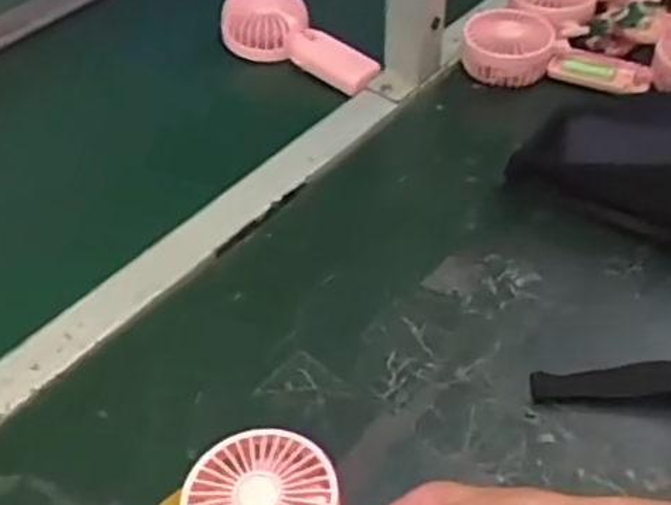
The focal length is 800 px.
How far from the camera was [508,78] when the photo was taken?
76.1 centimetres

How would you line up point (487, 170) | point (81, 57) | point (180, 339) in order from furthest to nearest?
point (81, 57) > point (487, 170) > point (180, 339)

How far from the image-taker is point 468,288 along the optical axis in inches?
23.95

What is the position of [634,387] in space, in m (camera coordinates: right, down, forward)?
(0.198, 0.090, 0.529)

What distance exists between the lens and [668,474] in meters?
0.489

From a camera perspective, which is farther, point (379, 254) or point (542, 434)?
point (379, 254)

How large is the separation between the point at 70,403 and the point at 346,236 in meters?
0.241

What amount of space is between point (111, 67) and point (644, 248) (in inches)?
22.89

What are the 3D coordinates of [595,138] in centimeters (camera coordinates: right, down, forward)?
(20.4, -9.0, 62.9)

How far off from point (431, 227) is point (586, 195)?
125 millimetres

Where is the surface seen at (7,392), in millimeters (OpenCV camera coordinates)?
(-223, 95, 550)

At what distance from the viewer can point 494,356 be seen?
1.831ft

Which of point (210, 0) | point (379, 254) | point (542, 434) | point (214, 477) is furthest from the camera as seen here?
point (210, 0)

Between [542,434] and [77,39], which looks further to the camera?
[77,39]

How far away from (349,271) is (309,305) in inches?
1.74

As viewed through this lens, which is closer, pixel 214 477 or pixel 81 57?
pixel 214 477

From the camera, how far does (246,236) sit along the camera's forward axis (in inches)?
25.40

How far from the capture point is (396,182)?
2.269 feet

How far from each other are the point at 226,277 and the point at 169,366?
0.088 m

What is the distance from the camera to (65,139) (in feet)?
2.765

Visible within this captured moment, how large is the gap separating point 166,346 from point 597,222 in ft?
1.129

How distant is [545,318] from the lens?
0.581 m

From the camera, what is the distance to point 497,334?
0.573 metres
